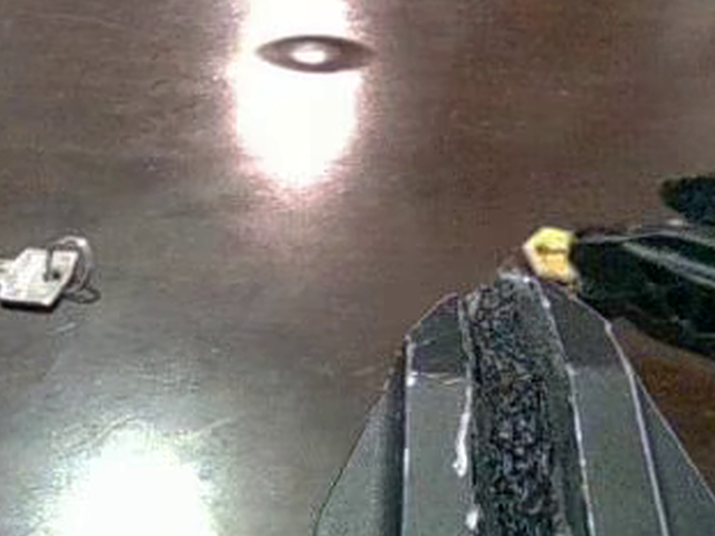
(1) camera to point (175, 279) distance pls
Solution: Approximately 313 millimeters.
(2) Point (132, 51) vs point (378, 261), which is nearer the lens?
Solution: Point (378, 261).
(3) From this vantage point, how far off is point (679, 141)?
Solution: Approximately 390 millimeters.
